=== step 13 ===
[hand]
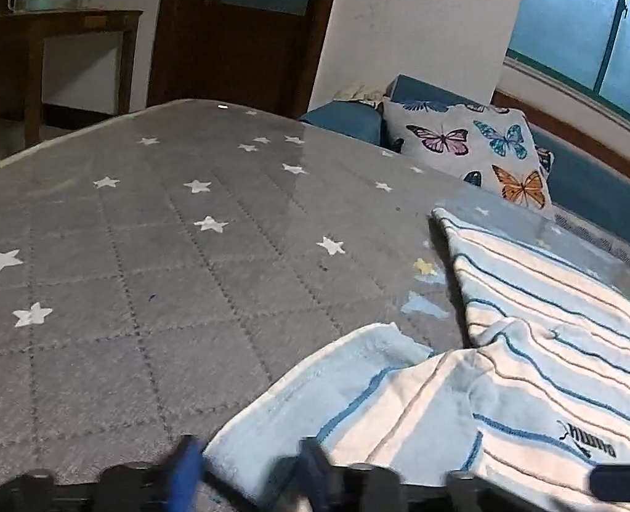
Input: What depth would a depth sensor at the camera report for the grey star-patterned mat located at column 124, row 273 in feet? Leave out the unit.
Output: 0.8
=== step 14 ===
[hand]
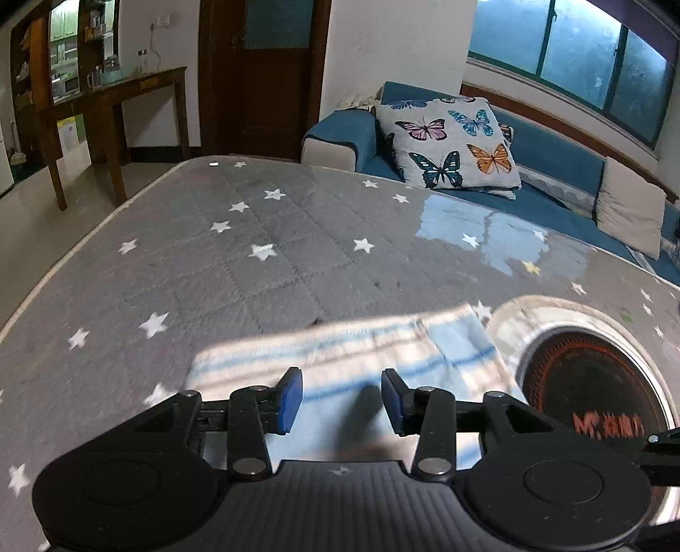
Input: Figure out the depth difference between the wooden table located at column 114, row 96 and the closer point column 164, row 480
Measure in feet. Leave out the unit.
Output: 3.8
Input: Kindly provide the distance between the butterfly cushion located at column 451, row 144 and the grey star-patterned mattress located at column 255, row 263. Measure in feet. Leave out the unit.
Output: 4.0
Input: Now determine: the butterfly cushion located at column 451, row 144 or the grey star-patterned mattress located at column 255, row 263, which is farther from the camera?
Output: butterfly cushion
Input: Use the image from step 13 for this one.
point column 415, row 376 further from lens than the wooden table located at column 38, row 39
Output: no
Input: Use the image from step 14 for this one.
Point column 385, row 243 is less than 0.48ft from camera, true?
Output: no
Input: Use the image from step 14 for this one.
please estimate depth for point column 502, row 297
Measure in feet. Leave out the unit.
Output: 0.9
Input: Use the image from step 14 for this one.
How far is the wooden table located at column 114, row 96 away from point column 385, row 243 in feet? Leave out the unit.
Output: 5.9
